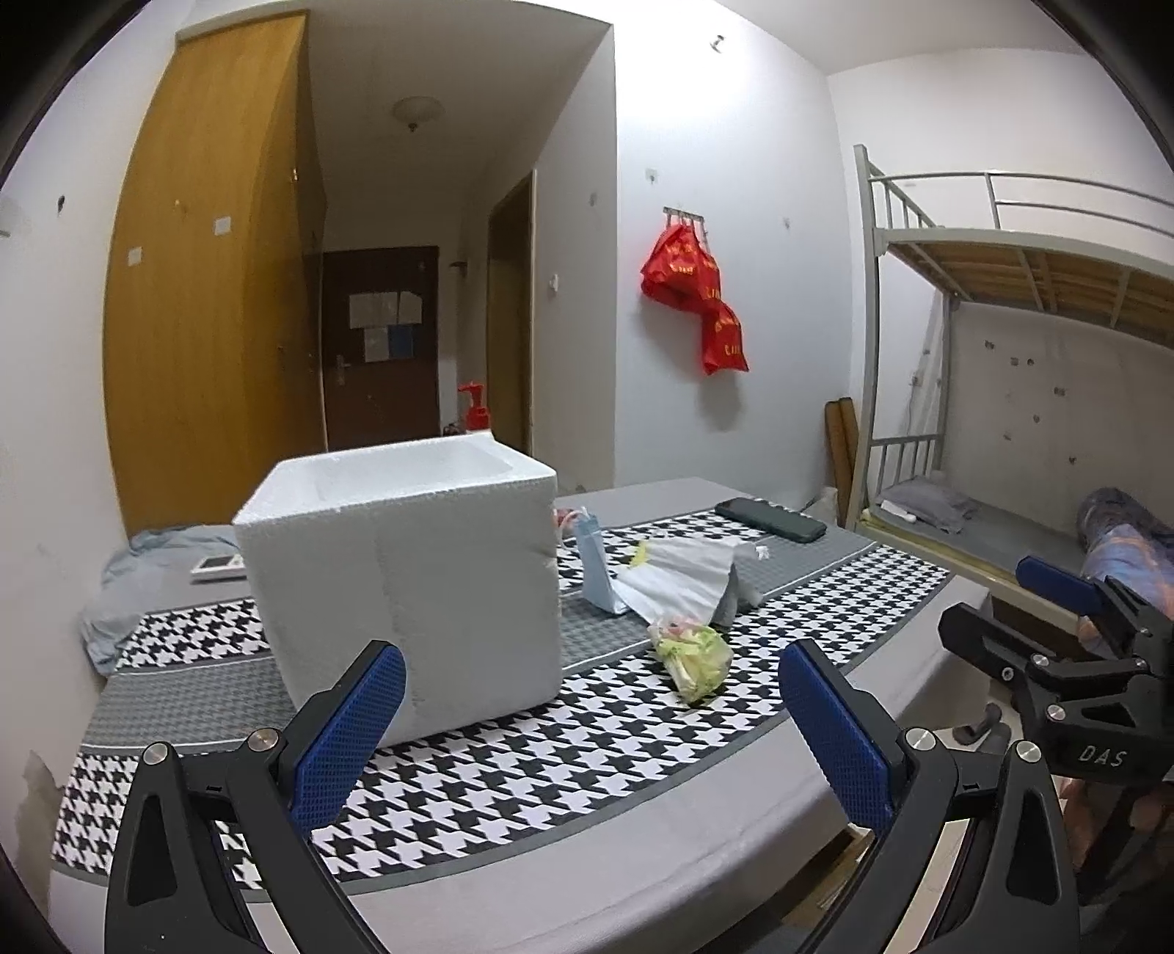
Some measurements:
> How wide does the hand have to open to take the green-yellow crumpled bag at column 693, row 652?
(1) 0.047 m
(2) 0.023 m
1
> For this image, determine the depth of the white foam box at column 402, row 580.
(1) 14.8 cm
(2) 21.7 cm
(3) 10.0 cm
2
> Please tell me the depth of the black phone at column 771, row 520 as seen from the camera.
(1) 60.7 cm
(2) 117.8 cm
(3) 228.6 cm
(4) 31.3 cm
1
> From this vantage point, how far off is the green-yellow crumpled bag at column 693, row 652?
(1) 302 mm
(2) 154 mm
1
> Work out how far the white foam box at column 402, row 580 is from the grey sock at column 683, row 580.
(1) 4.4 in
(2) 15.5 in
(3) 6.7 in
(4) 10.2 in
4
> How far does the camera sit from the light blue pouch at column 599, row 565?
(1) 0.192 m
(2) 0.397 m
2
